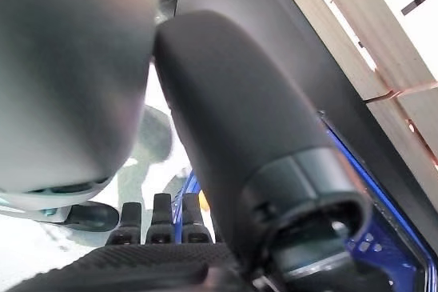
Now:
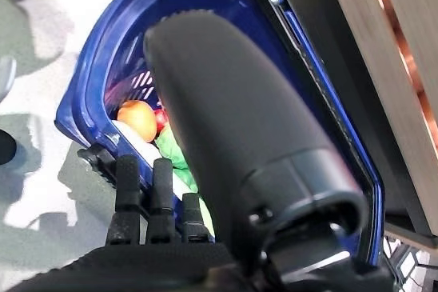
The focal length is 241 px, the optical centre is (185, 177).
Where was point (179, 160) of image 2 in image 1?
hidden
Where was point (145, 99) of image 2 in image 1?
hidden
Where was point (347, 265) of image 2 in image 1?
on the gripper
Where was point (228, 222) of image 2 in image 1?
on the gripper
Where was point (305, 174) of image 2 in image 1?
on the gripper
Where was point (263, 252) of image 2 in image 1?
on the gripper
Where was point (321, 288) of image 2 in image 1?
on the gripper
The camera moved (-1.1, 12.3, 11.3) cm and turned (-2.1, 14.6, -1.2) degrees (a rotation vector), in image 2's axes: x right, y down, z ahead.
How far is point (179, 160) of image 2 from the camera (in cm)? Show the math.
Same point in image 1: hidden, so can't triangulate
Estimated depth ≈ 43.9 cm
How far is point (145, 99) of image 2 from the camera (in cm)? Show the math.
Same point in image 1: hidden, so can't triangulate
Estimated depth ≈ 47.4 cm
